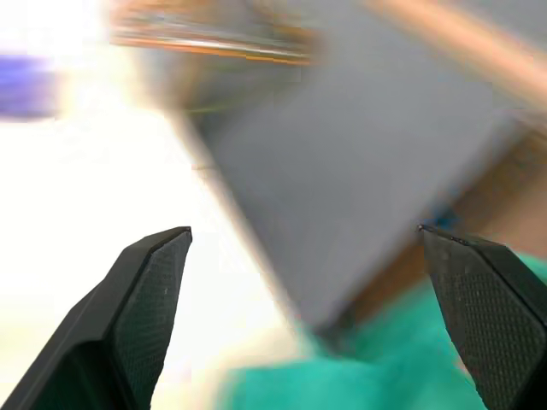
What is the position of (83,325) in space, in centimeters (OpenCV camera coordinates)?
(-3.4, 2.2, 6.0)

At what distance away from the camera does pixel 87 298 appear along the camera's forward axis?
2.62 inches

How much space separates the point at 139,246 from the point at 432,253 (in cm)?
8.1

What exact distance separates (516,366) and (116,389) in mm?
76

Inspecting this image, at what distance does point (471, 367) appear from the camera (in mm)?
78

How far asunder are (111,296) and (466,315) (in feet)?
0.260

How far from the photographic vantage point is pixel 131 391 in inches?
2.53

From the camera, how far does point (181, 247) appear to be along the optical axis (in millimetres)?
96

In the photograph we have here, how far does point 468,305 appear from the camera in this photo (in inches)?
3.09

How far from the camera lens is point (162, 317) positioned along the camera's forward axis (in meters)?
0.079

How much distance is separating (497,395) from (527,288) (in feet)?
0.076

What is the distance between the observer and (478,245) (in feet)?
0.264

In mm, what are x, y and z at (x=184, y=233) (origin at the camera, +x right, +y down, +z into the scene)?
(-25, 9, 99)

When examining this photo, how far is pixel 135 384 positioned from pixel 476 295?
7.5 centimetres

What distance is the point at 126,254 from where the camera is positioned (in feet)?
0.256

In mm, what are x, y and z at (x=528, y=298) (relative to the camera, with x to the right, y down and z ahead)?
(49, 18, 63)

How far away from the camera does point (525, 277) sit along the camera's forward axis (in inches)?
2.72
